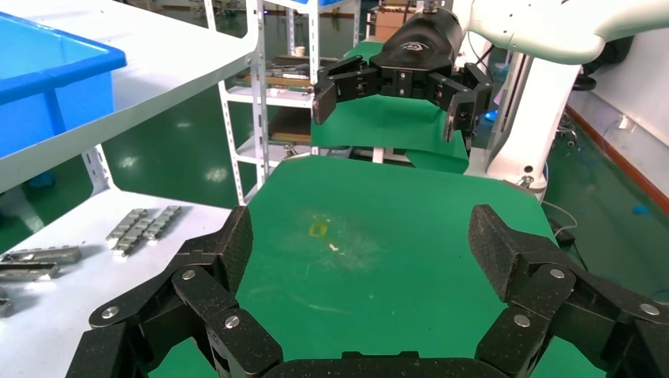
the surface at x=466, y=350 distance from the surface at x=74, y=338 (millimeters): 528
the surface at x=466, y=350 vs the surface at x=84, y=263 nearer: surface at x=466, y=350
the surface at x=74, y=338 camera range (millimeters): 478
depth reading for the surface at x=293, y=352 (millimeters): 435
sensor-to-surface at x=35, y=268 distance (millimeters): 550
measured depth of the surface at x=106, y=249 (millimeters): 604
